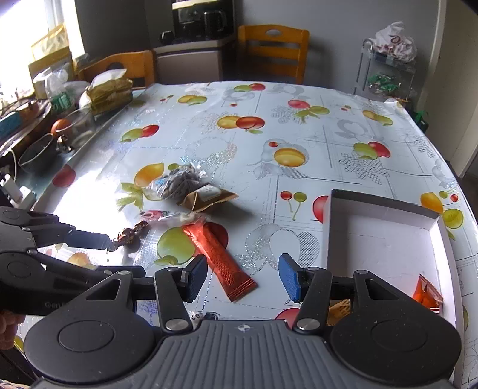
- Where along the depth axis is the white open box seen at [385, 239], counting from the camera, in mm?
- Relative to the camera, the white open box seen at [385, 239] sits at a depth of 256 millimeters.
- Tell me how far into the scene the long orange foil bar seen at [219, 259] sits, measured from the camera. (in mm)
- Seen from the camera, the long orange foil bar seen at [219, 259] lies at a depth of 245 millimeters.
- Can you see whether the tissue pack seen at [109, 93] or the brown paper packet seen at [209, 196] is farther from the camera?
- Between the tissue pack seen at [109, 93] and the brown paper packet seen at [209, 196], the greater distance from the camera belongs to the tissue pack.
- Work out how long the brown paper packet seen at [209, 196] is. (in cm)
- Measured along its longest side, the brown paper packet seen at [209, 196] is about 6.2 centimeters.
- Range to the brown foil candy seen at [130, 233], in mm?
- The depth of the brown foil candy seen at [130, 233] is 270 millimeters.
